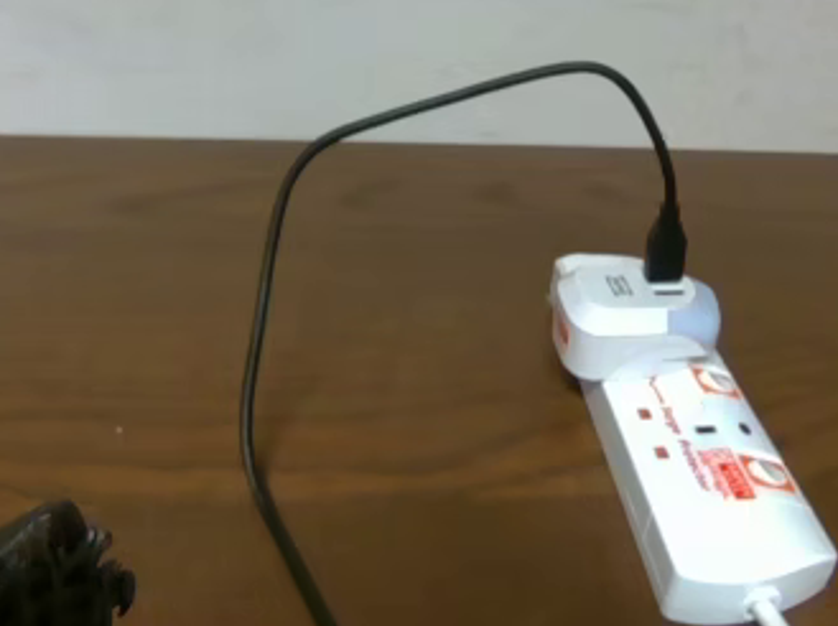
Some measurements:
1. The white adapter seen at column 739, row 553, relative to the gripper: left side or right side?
right
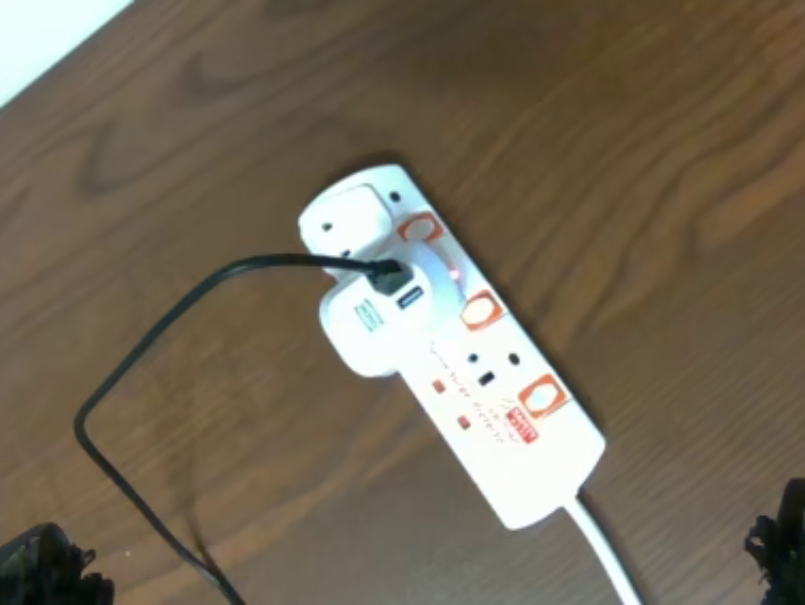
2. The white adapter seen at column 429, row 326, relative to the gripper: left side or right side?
right
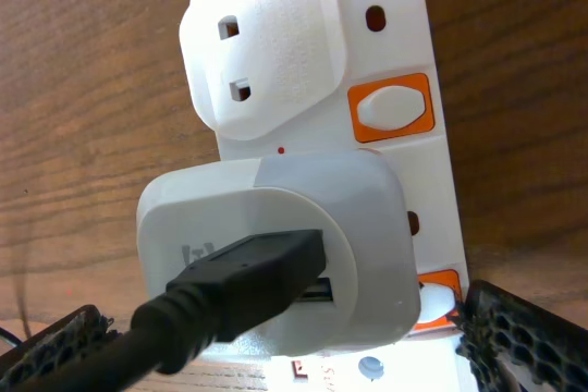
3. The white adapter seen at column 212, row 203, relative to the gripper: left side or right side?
left
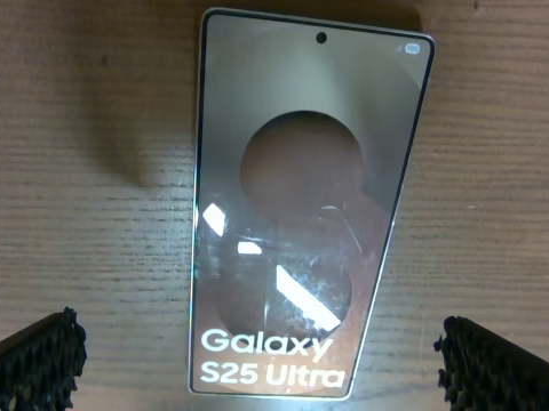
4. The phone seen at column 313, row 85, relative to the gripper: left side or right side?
right
